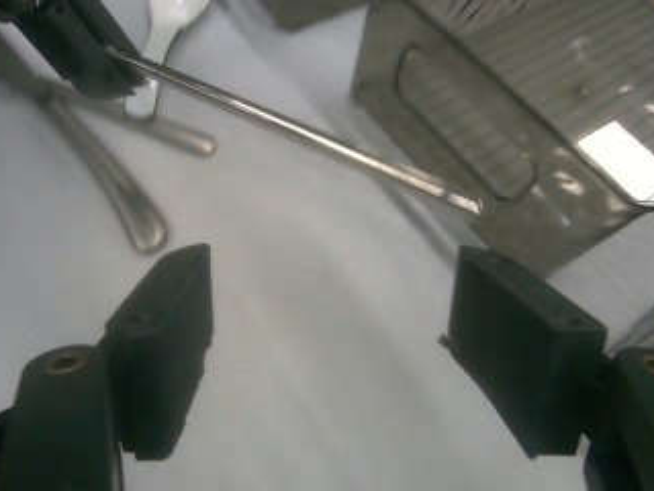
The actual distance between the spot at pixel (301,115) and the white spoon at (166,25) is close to 0.108m.
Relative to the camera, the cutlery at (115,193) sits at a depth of 0.214m.
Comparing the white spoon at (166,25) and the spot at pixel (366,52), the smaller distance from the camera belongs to the spot at pixel (366,52).
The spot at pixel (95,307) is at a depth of 0.191m.
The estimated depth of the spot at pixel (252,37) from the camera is 0.279m.
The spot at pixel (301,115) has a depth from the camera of 0.255m.
